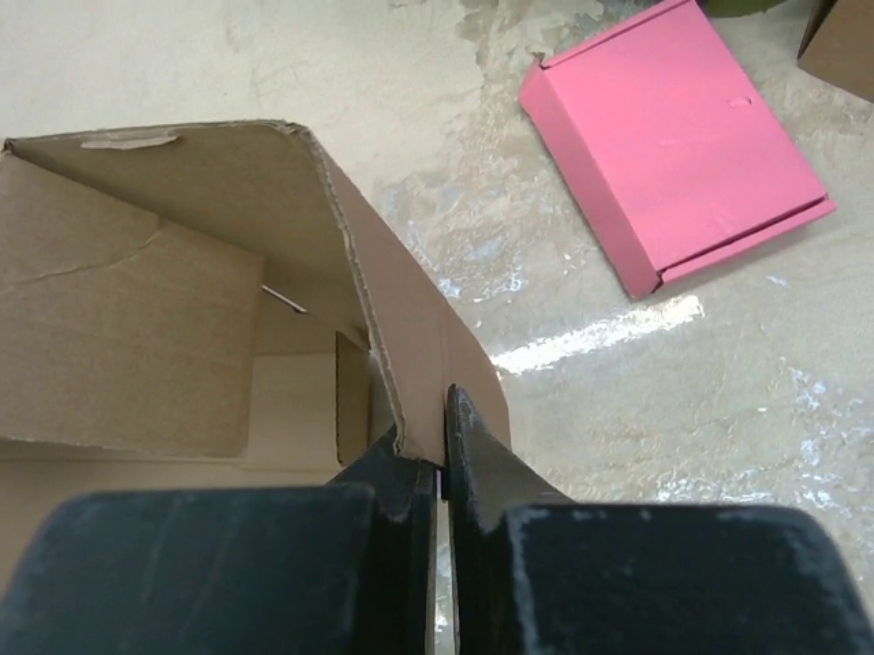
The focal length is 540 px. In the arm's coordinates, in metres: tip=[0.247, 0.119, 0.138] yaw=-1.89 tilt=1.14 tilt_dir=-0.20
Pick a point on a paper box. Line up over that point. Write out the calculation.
Paper box: pixel (684, 173)
Spot straight below the gripper: (442, 400)
Error right in the picture ~ 0.090 m
Error up in the picture ~ 0.113 m
Picture right, in the arm's axes = (cos(yaw), sin(yaw)) = (cos(-1.89), sin(-1.89)) = (-0.314, -0.949)
Picture up, in the arm's axes = (-sin(yaw), cos(yaw)) = (0.949, -0.314)
Move = error right * picture right + error up * picture up = 0.090 * (-0.314, -0.949) + 0.113 * (0.949, -0.314) = (0.079, -0.121) m
New position = tip + move = (0.247, 0.119) + (0.079, -0.121) = (0.326, -0.002) m
Distance to move = sqrt(0.079**2 + (-0.121)**2) = 0.145 m
Lined up before moving (within 0.02 m)? 0.145 >= 0.02, so no
